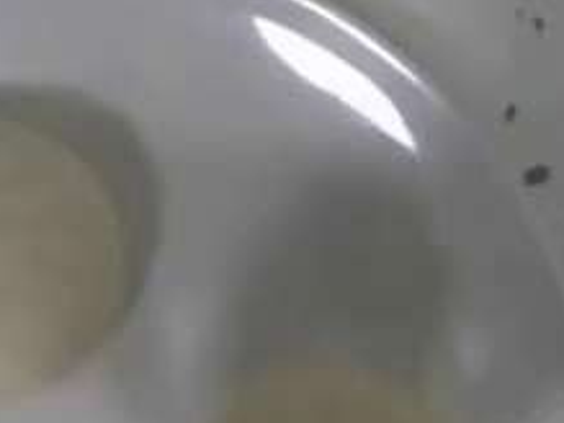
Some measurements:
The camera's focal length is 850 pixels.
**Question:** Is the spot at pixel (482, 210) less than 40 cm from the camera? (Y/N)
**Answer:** Y

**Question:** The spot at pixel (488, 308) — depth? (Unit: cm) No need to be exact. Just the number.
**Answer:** 27

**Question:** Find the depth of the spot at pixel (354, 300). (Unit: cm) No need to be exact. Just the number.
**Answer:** 27

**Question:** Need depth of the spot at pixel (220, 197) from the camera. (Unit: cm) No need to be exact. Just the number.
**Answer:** 27

